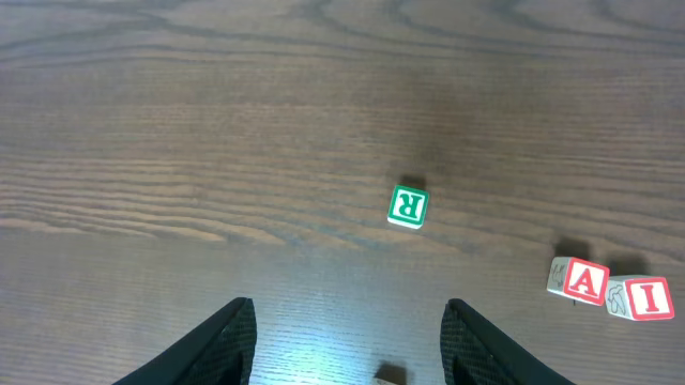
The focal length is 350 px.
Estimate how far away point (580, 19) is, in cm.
33.7
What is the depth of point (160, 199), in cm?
35.5
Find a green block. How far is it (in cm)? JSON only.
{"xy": [410, 198], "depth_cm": 29.5}
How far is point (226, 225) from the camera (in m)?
0.342
